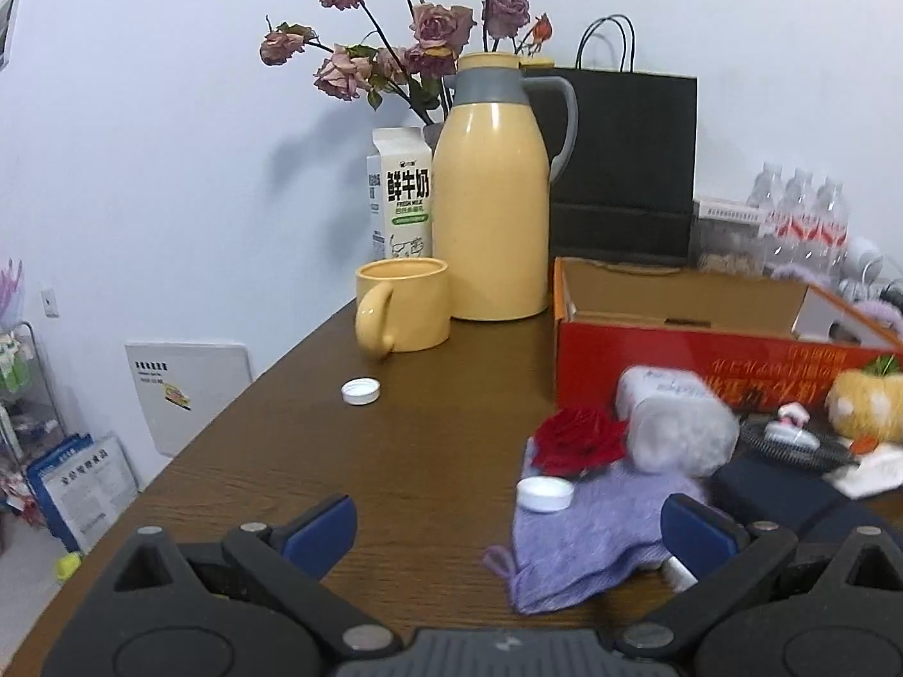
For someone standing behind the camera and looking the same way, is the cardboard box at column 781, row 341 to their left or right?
Right
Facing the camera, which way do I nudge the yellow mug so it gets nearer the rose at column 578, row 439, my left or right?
Left
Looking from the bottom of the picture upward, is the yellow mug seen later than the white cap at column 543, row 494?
Yes
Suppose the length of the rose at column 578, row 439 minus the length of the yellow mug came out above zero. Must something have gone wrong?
Yes
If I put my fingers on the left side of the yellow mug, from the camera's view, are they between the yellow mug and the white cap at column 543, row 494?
No
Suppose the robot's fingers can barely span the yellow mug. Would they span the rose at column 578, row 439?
Yes
